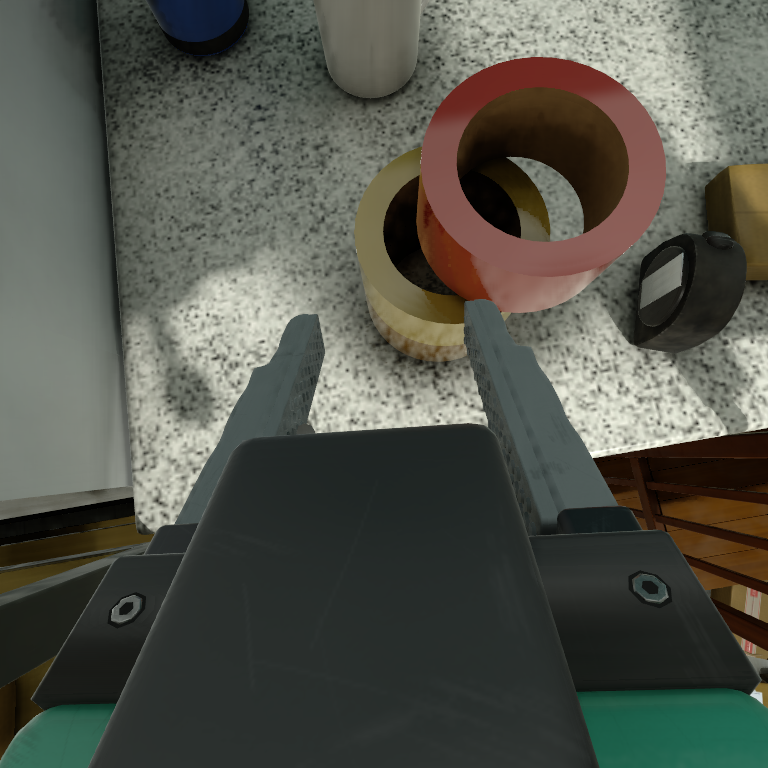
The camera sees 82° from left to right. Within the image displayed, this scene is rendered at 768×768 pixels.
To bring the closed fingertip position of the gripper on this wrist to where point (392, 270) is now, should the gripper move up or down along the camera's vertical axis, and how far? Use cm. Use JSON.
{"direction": "up", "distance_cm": 4.1}

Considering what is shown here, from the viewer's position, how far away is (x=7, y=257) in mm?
251

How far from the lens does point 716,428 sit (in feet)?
1.038

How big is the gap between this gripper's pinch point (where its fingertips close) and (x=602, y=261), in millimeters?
98

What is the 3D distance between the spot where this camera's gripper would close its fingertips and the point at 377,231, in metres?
0.101

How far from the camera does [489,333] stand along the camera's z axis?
136 mm

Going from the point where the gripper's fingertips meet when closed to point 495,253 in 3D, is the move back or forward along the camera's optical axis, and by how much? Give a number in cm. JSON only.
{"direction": "forward", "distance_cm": 2.4}

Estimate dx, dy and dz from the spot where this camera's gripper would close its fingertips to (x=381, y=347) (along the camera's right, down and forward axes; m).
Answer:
(-0.005, -0.006, 0.167)

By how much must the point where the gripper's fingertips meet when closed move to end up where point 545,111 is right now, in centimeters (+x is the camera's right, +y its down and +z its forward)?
(7.6, -11.2, 4.9)

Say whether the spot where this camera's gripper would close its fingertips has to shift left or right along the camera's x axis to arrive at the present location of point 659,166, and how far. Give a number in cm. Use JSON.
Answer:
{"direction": "right", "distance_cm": 11.8}

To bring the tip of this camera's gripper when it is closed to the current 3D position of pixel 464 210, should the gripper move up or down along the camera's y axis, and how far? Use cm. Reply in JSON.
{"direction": "up", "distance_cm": 5.5}

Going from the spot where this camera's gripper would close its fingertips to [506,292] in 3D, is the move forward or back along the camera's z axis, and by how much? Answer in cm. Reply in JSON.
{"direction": "forward", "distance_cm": 4.4}

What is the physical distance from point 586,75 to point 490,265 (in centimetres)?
10.3

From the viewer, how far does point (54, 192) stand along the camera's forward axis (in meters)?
0.300

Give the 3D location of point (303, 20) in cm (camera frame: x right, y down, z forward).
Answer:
(-7.0, -31.4, 38.2)

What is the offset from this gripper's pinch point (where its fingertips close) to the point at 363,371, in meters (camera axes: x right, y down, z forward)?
(-0.019, 0.012, 0.164)

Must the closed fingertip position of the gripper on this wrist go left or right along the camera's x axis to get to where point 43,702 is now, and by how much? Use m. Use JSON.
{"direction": "left", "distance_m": 0.042}

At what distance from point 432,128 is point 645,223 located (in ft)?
0.337

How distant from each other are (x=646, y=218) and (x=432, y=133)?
101mm

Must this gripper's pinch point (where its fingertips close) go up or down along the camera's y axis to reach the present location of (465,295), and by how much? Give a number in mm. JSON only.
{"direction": "up", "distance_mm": 25}
